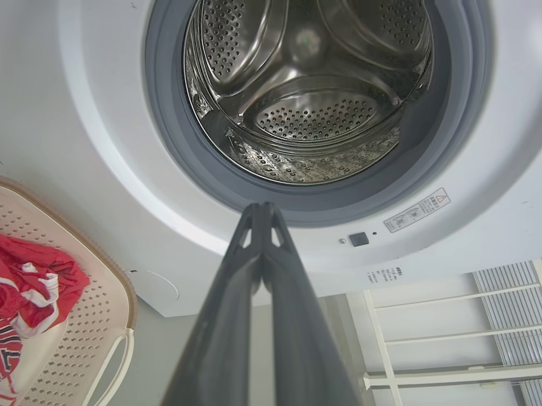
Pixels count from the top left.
> Quick one: depth of the basket at x=92, y=316?
Options: 75.1cm | 129.6cm | 43.5cm | 25.2cm
43.5cm
> In the actual world, point x=197, y=171 is how far from the basket at x=92, y=316?
Options: 30.1cm | 15.2cm
30.1cm
> Which of the two, point x=7, y=390 or point x=369, y=345, is further from the camera?
Options: point x=7, y=390 | point x=369, y=345
point x=369, y=345
> Point x=41, y=215 is it farther from camera than point x=383, y=50?
Options: No | Yes
No
> Is point x=450, y=77 or point x=68, y=263 the nearer one?
Options: point x=450, y=77 | point x=68, y=263
point x=450, y=77
> Need depth of point x=197, y=171 from the camera.
Options: 19.5cm | 36.1cm | 66.9cm
36.1cm
